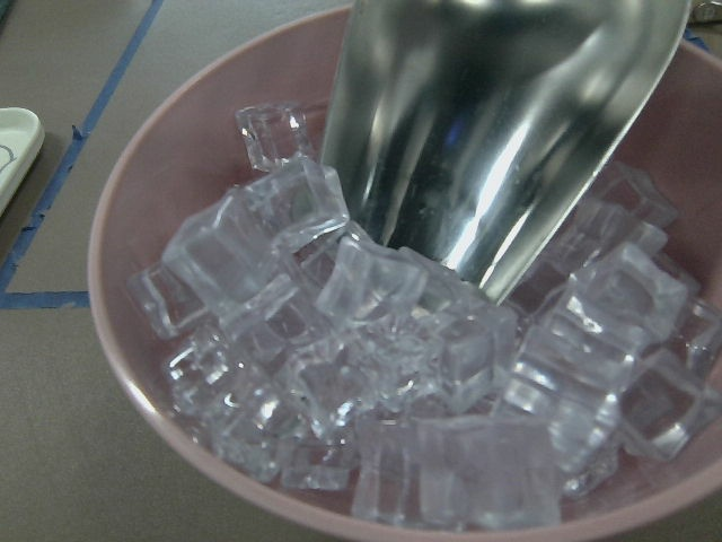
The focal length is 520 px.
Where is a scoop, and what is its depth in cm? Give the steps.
Position in the image: (480, 112)
Edges: (348, 26), (606, 160)
Size in the image = sqrt((606 - 348)**2 + (160 - 26)**2) = 291 px
Physical size ~ 8.5 cm
Distance from the camera = focal length * physical size / size in the image = 520 * 8.5 / 291 = 15.2 cm
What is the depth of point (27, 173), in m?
0.328
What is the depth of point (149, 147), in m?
0.179
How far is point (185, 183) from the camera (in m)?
0.194
